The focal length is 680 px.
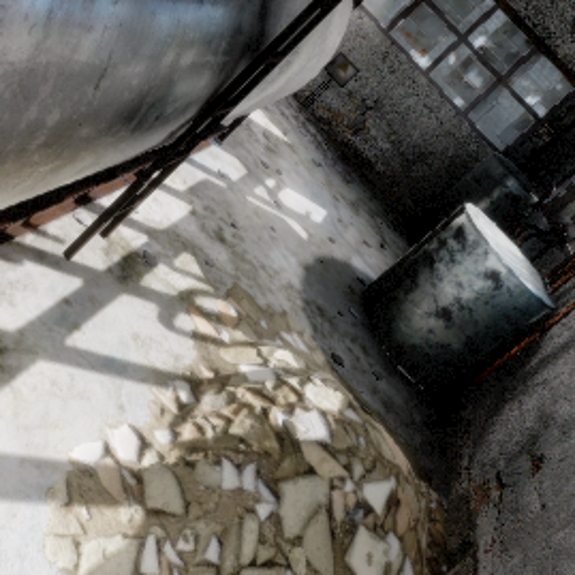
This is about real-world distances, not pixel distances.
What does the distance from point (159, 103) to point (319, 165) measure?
32.5 feet

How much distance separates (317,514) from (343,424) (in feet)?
2.76

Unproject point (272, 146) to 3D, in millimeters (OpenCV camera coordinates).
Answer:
(-263, -2653, 12359)

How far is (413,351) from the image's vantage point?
1000 centimetres

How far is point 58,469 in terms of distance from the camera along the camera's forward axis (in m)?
4.89

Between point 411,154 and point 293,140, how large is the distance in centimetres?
358

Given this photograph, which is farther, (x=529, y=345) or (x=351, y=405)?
(x=529, y=345)

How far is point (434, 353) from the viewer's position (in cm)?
995

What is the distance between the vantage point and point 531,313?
9.61m

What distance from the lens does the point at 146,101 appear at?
3848 millimetres

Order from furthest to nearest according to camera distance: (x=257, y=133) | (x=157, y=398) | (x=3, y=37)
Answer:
(x=257, y=133), (x=157, y=398), (x=3, y=37)

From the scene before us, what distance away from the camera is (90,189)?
6.43m

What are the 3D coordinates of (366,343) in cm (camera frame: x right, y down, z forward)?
(113, 68, 984)

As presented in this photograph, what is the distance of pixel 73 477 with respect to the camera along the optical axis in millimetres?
4917

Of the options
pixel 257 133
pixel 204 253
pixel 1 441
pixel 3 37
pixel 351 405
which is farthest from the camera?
pixel 257 133

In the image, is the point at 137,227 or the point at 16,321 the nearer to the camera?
the point at 16,321

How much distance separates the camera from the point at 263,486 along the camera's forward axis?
5573 mm

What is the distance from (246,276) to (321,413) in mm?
2636

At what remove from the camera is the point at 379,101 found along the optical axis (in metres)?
15.5

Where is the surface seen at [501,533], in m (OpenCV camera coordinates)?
(2.16, 2.35, 7.33)

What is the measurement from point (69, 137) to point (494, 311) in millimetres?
7422

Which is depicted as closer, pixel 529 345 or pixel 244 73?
pixel 244 73

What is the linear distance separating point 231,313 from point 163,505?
2.76 m
